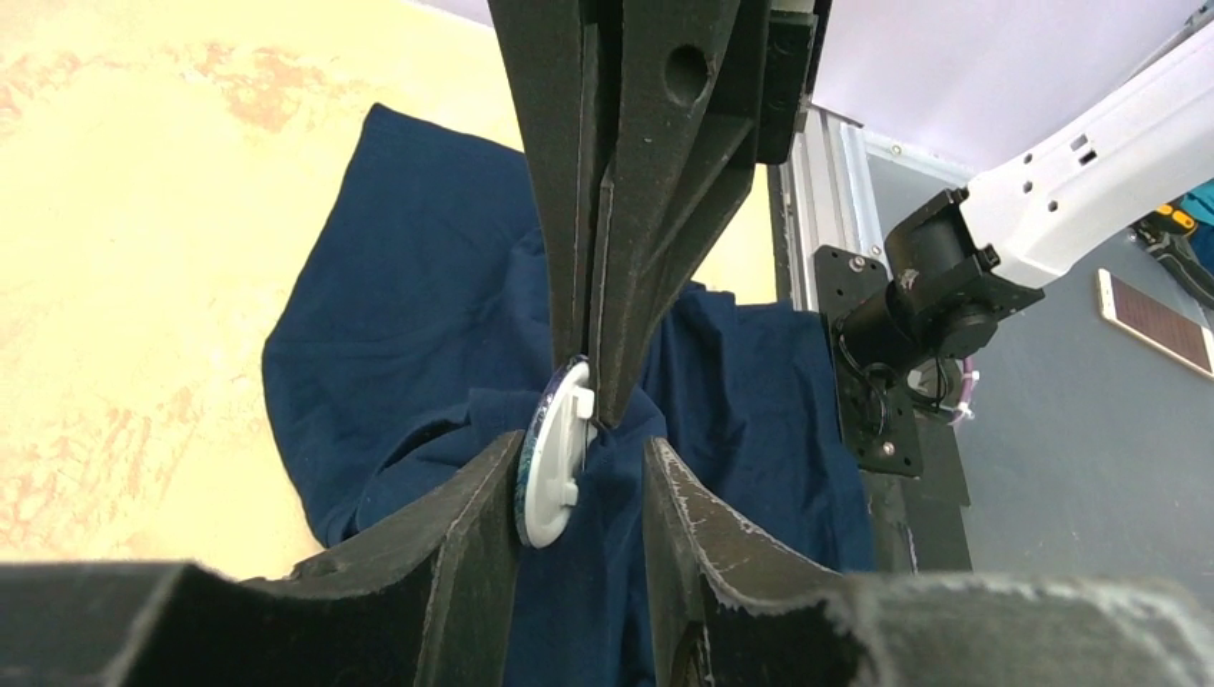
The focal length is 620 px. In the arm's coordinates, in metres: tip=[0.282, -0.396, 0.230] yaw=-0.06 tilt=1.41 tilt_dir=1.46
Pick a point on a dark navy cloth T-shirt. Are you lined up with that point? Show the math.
Dark navy cloth T-shirt: at (407, 361)
Spot straight below the gripper: (584, 448)
Offset right in the image ≈ -0.060 m
Offset up in the image ≈ 0.128 m
Image right, in the arm's axes = (cos(yaw), sin(yaw)) = (cos(-0.06), sin(-0.06)) = (0.998, -0.060)
Image up, in the arm's axes = (-sin(yaw), cos(yaw)) = (0.060, 0.998)
Move = offset right * image right + offset up * image up = -0.060 * (0.998, -0.060) + 0.128 * (0.060, 0.998) = (-0.052, 0.131) m
Target = tip + move = (0.282, -0.396) + (-0.052, 0.131) = (0.230, -0.265) m
Distance to move = sqrt((-0.052)^2 + 0.131^2) = 0.141 m
Lined up (within 0.02 m)? 0.141 >= 0.02, so no
